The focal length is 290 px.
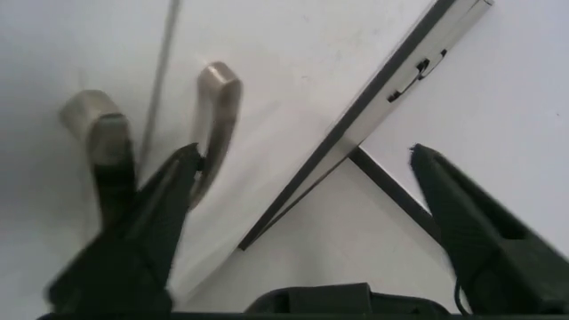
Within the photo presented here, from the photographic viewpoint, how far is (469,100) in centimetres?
99.7

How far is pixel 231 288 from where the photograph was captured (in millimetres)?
797

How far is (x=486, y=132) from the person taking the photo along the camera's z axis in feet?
3.408

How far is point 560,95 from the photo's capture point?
0.825 metres

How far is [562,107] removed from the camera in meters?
0.835

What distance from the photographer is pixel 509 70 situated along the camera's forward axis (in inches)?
35.68
